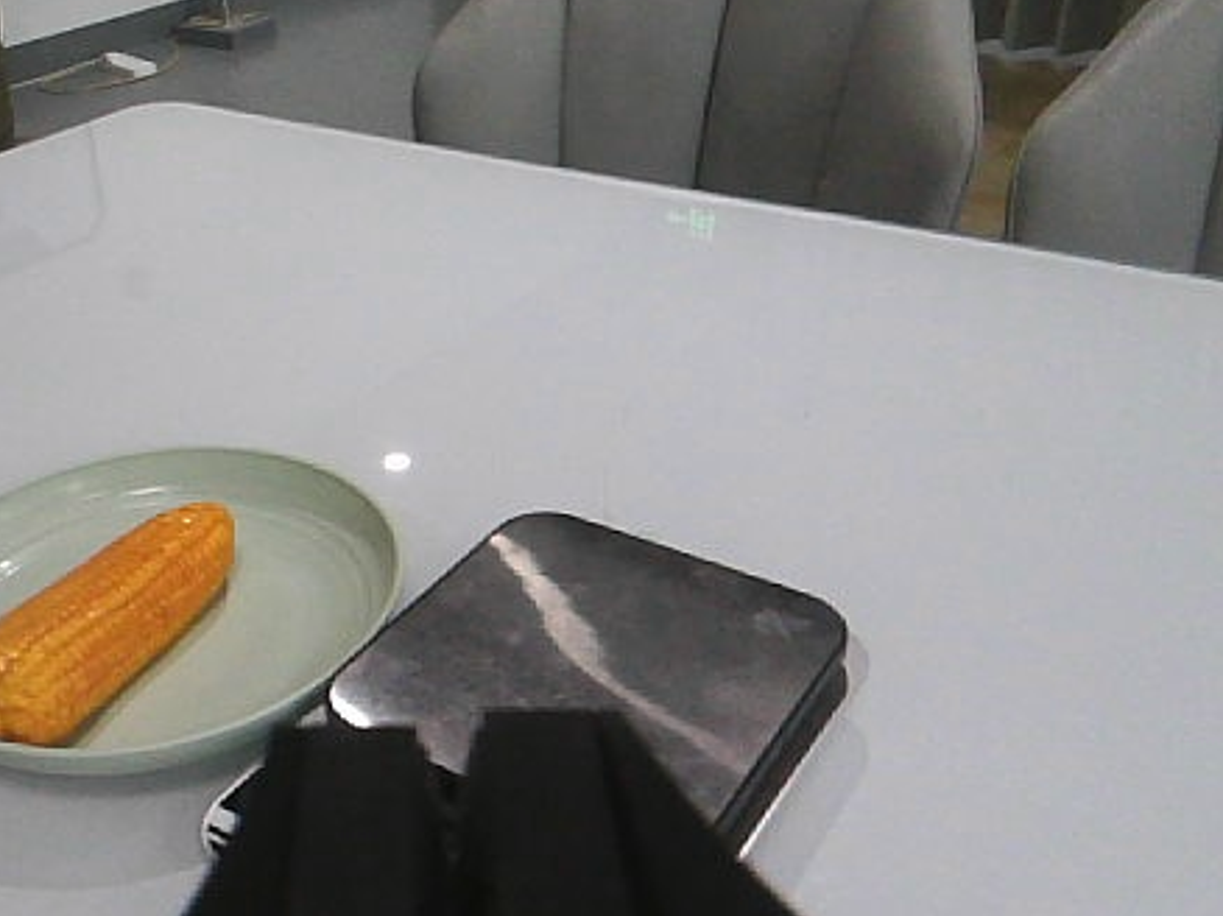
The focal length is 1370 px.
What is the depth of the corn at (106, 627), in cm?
49.1
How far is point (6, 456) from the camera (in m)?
0.677
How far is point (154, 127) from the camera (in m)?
1.141
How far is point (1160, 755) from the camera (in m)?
0.465
